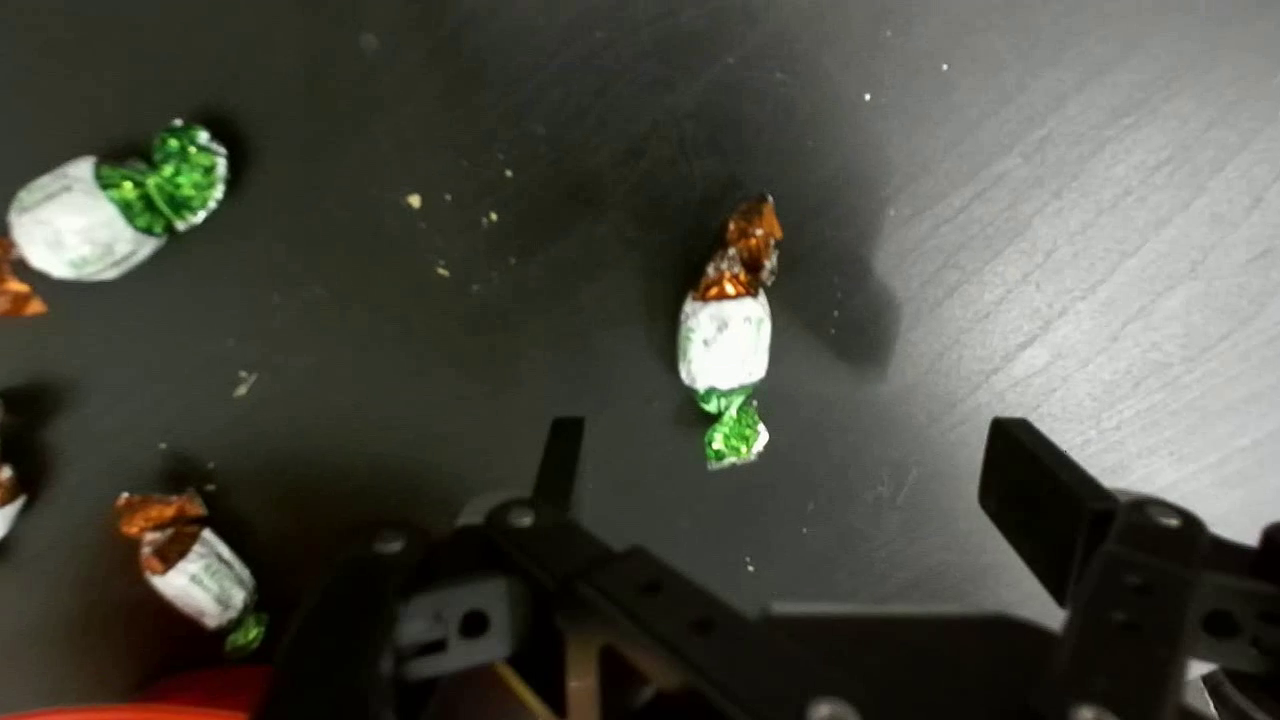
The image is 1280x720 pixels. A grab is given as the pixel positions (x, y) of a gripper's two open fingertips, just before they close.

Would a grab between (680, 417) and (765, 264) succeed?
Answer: No

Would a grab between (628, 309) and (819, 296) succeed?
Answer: Yes

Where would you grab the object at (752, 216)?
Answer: [[629, 350], [812, 339]]

